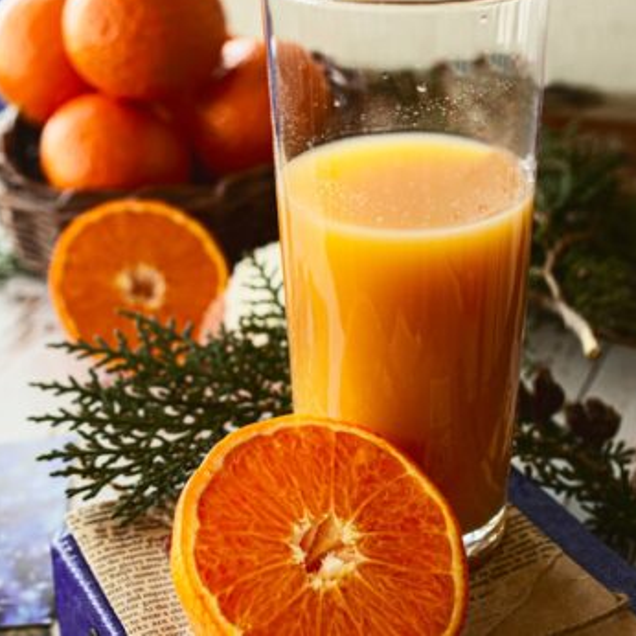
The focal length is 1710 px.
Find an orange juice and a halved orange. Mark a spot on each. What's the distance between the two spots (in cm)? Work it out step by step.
Orange juice: pixel (410, 298), depth ≈ 49.5 cm
Halved orange: pixel (133, 269), depth ≈ 68.0 cm
Offset across the image ≈ 9.3 cm
Depth offset = 68.0 - 49.5 = 18.5 cm
Straight-line distance = √(offset across the image² + depth offset²) = √(9.3² + 18.5²) = 20.7 cm
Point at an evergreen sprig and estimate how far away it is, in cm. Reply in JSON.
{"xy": [168, 401], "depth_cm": 55.4}
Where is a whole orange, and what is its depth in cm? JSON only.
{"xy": [111, 146], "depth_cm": 69.8}
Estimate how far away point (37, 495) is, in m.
0.611
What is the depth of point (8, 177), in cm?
71.8
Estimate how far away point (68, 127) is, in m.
0.705
